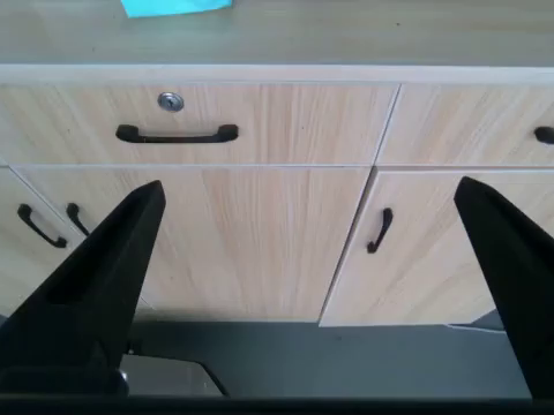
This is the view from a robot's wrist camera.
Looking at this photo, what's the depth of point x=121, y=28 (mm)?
346 mm

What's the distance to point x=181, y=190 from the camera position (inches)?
20 in

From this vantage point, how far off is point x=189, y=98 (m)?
0.36 m

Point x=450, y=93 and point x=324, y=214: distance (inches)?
10 in

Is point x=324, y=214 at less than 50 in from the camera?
yep

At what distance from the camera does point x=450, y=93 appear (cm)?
36 cm

